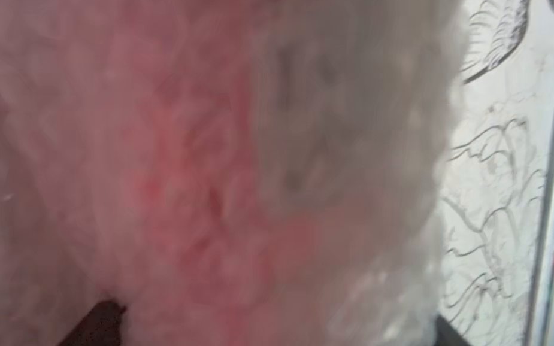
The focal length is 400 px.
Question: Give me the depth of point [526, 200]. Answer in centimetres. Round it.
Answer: Looks like 21 centimetres.

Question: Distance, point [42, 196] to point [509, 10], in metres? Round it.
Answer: My estimate is 0.18 metres.

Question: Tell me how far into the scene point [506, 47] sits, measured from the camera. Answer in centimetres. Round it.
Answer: Its depth is about 17 centimetres.

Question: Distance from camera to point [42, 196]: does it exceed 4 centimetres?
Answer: Yes.

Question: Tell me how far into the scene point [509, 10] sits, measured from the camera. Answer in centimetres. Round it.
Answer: Depth: 17 centimetres.

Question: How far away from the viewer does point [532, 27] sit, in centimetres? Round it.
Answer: Estimated at 18 centimetres.

